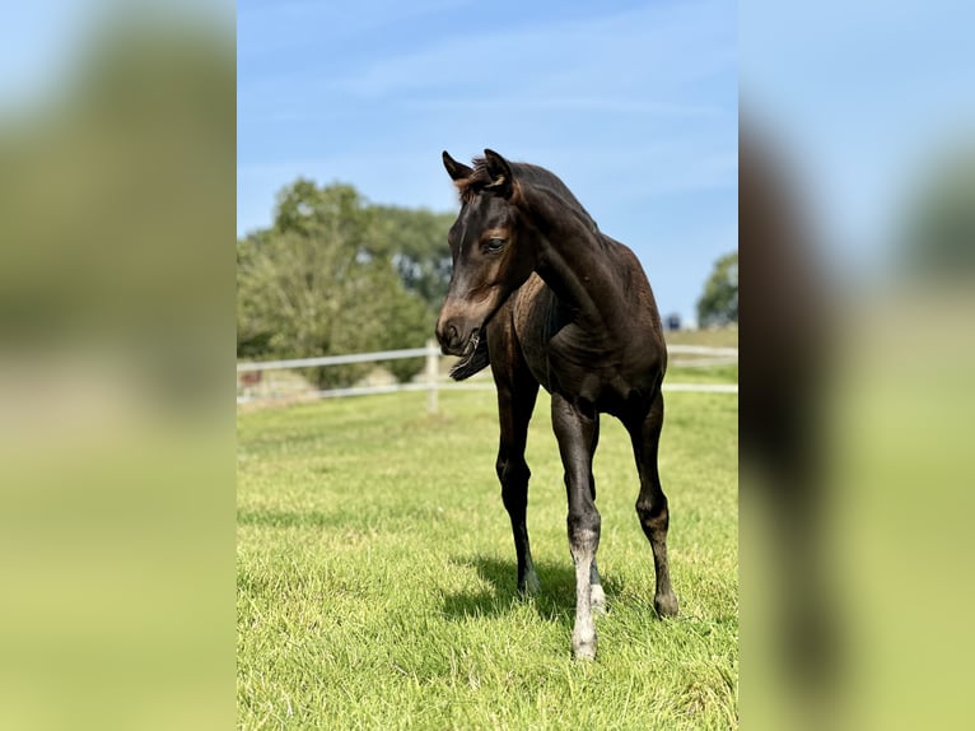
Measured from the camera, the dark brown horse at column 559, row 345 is 304 cm away.
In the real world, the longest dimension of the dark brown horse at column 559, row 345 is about 130 cm.
